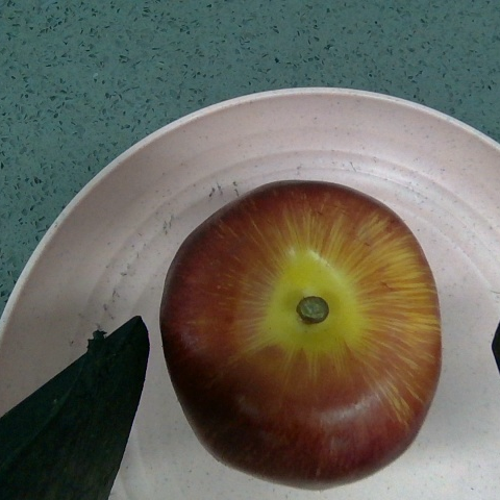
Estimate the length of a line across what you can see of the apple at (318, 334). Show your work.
True size ≈ 6.3 cm
Edge pixels: (161, 334), (440, 334)
Size in pixels = 440 - 161 = 279 px
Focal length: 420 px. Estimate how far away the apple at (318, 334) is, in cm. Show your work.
Depth = focal length × true size / size in pixels = 420 × 6.3 / 279 = 9.5 cm
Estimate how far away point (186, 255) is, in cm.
10.0
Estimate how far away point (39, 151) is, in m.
0.172
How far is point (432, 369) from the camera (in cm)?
9.2
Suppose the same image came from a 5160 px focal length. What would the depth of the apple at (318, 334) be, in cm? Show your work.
Depth = focal length × true size / size in pixels = 5160 × 6.3 / 279 = 116.5 cm
